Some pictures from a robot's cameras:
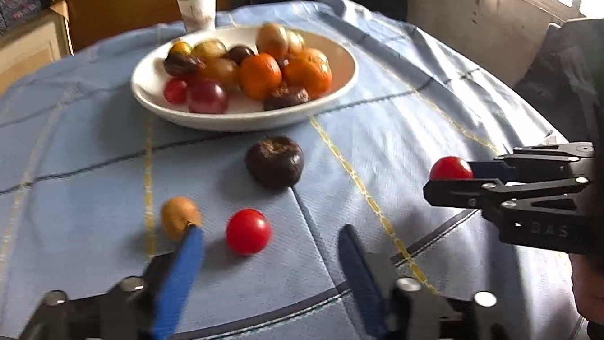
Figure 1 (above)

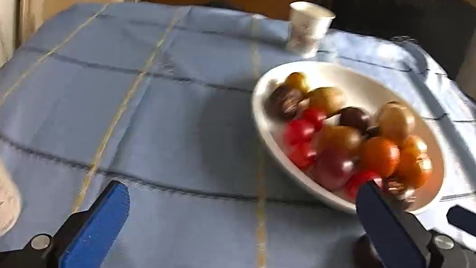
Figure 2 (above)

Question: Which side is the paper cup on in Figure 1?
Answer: left

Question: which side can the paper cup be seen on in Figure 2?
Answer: right

